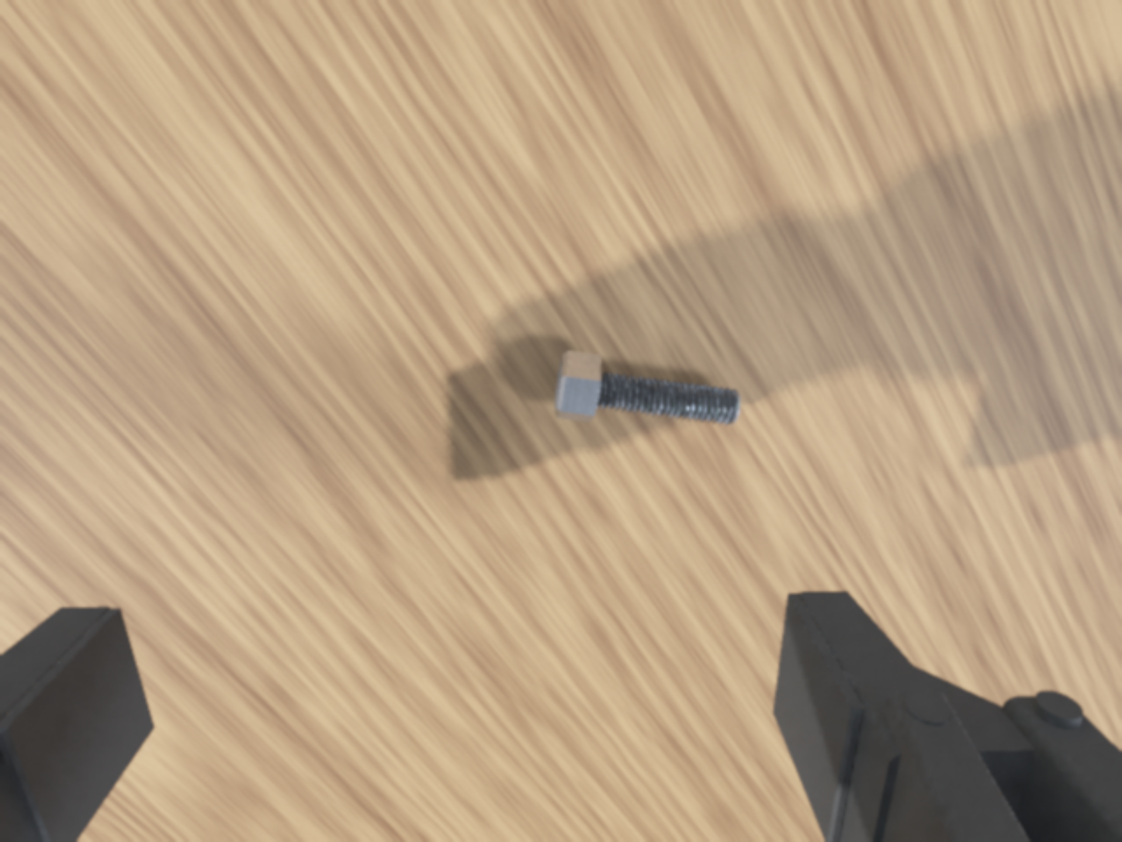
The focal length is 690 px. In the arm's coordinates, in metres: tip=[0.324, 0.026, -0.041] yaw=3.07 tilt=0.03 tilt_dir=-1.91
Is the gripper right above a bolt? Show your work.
Bolt: at (637, 393)
Where the gripper would land: (486, 512)
Gap right in the picture ≈ 0.032 m
Gap up in the picture ≈ 0.029 m
Picture right, in the arm's axes = (cos(yaw), sin(yaw)) = (cos(3.07), sin(3.07)) = (-0.997, 0.072)
Picture up, in the arm's axes = (-sin(yaw), cos(yaw)) = (-0.072, -0.997)
Move = gap right * picture right + gap up * picture up = 0.032 * (-0.997, 0.072) + 0.029 * (-0.072, -0.997) = (-0.034, -0.027) m
Target = tip + move = (0.324, 0.026) + (-0.034, -0.027) = (0.290, -0.001) m
Length of the move = sqrt((-0.034)^2 + (-0.027)^2) = 0.043 m
Lined up (within 0.02 m)? 0.043 >= 0.02, so no
